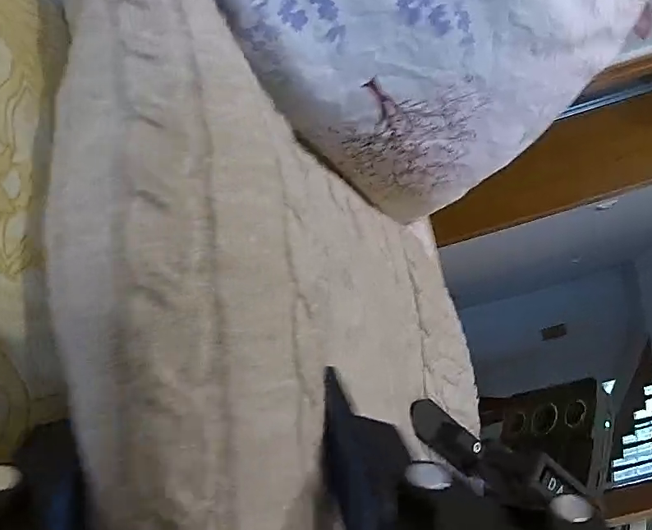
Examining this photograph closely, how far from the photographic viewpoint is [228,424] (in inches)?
3.31

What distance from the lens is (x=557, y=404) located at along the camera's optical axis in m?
0.30

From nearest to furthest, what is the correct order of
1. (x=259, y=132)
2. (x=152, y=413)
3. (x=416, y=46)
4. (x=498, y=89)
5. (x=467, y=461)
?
1. (x=152, y=413)
2. (x=259, y=132)
3. (x=416, y=46)
4. (x=467, y=461)
5. (x=498, y=89)

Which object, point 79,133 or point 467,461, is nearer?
point 79,133

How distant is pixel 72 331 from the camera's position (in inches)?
3.22

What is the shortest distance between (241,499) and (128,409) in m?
0.03

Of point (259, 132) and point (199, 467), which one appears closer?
point (199, 467)

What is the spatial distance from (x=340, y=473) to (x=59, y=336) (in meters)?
0.06

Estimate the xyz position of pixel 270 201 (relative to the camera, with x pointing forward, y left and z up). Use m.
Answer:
(0.103, 0.011, 0.013)

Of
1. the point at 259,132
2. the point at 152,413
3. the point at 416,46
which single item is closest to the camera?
the point at 152,413

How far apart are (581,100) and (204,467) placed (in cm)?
175.9

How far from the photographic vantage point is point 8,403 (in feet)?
0.30

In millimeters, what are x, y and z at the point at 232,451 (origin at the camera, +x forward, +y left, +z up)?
(83, 15, -33)

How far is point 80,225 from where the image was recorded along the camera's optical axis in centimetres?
8.5

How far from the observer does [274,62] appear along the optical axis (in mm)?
186

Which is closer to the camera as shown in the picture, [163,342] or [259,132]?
[163,342]

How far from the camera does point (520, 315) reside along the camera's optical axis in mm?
4042

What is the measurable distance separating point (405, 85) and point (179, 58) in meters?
0.16

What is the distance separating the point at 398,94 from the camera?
236 millimetres

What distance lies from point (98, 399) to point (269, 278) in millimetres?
40

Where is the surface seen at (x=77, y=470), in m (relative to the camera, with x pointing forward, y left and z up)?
(0.077, 0.043, -0.037)

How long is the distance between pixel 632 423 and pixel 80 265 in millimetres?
4889

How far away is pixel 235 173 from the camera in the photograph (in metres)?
0.10
